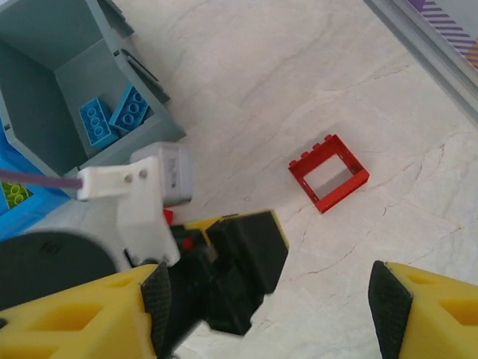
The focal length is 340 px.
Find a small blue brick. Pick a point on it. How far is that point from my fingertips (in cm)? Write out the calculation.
Where the fingertips would meet: at (268, 281), depth ≈ 9.3 cm
Small blue brick: at (93, 112), depth ≈ 45.6 cm
Ahead = object depth − fingertip depth = 45.6 − 9.3 = 36.3 cm
Right of the fingertips ≈ -23.1 cm
Down from the fingertips ≈ -9.0 cm
Distance = √(ahead² + right² + down²) = √(36.3² + (-23.1)² + (-9.0)²) = 44.0 cm
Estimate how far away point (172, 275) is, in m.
0.21
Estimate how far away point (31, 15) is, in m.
0.43
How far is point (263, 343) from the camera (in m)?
0.35
